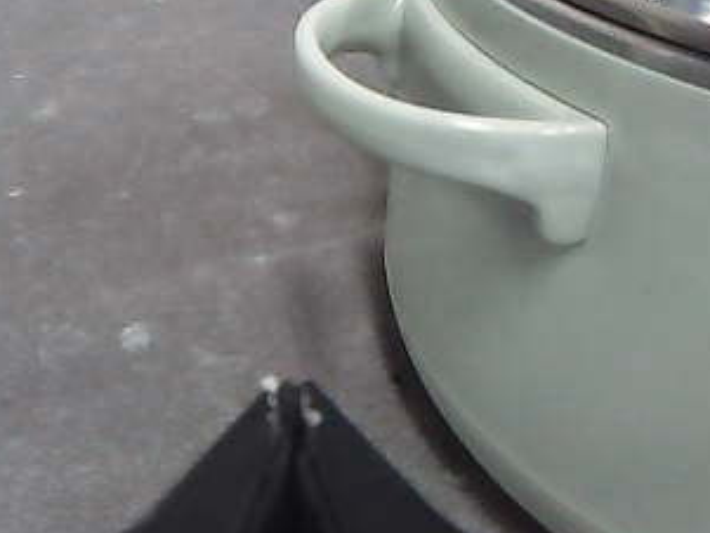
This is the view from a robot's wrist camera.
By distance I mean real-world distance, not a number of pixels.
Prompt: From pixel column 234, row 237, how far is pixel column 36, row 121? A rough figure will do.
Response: 0.12 meters.

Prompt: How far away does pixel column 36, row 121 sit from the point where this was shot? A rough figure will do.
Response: 0.42 meters.

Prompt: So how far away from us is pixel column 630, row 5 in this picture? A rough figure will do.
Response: 0.17 meters.

